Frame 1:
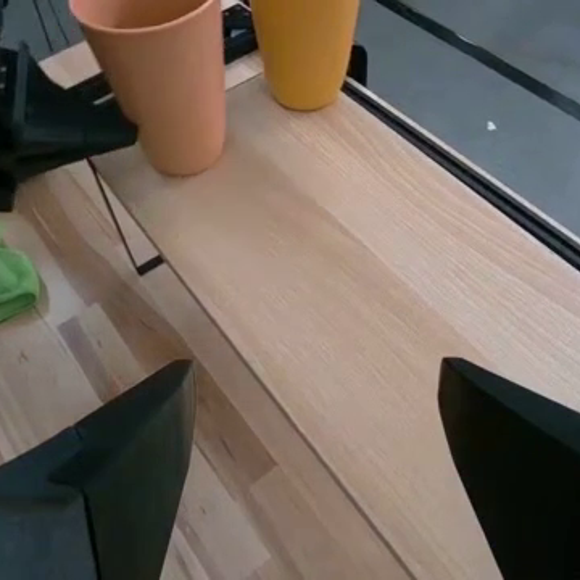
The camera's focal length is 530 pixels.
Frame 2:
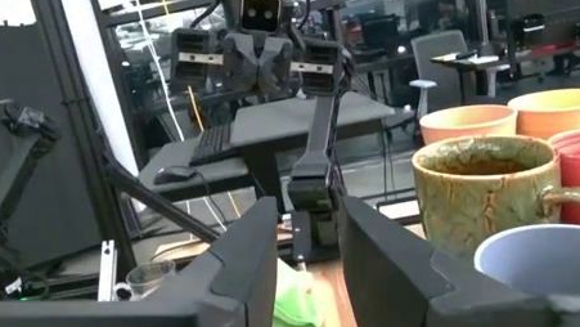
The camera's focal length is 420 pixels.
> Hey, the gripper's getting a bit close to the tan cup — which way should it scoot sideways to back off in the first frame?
Right.
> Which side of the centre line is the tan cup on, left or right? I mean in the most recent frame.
Right.
